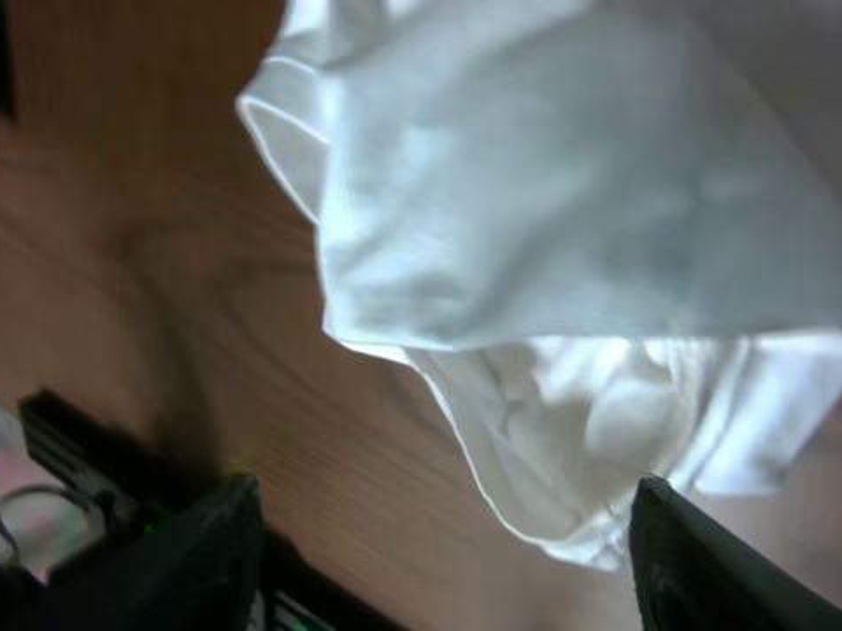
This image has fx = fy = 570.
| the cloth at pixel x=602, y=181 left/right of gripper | right |
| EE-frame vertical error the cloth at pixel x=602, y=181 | 0.048 meters up |
